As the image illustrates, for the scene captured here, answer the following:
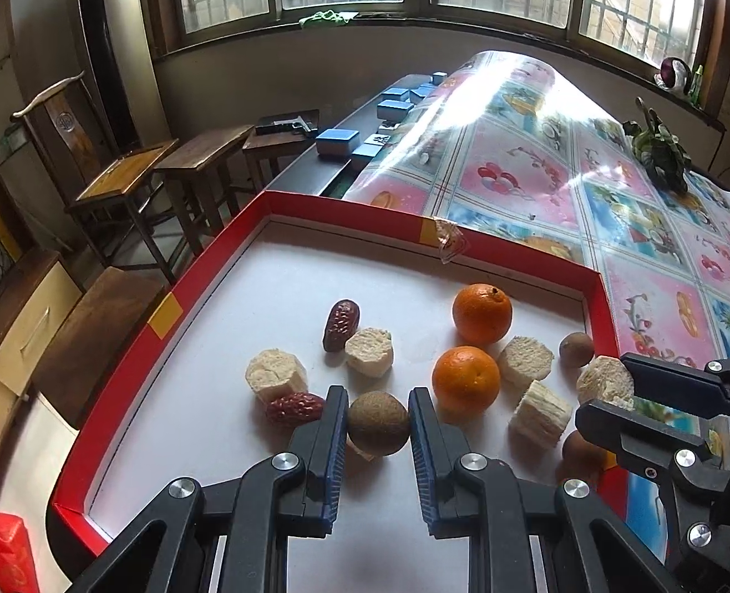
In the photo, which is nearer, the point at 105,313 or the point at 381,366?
the point at 381,366

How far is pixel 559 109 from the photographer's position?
1.315 feet

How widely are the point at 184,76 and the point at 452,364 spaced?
191.5cm

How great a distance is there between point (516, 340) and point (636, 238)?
0.797 feet

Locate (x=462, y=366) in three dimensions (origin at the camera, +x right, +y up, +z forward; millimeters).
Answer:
(44, -31, 147)

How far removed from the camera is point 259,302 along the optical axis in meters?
0.211

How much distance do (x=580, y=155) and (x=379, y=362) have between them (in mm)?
420

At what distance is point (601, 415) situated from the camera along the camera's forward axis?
0.311 feet

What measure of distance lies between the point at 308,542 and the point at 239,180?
1.736 metres

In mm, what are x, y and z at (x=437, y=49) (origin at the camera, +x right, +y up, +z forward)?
(262, 946, 1028)

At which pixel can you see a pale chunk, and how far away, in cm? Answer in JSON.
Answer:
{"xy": [277, 374], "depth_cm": 15.7}

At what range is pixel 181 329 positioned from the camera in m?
0.192

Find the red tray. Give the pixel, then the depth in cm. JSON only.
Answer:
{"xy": [596, 310], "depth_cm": 19.2}

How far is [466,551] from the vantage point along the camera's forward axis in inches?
4.51

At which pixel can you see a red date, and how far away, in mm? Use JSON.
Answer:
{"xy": [294, 409], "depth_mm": 143}

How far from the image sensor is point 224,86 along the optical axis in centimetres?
133.1

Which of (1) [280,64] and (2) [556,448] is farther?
(1) [280,64]

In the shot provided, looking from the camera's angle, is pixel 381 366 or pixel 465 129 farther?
pixel 465 129

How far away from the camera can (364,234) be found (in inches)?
9.78

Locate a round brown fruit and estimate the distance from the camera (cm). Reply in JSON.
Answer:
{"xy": [379, 422], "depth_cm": 10.5}

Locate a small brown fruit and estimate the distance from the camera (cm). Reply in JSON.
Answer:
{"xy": [575, 349], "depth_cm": 17.0}

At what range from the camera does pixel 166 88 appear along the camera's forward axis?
4.460 ft
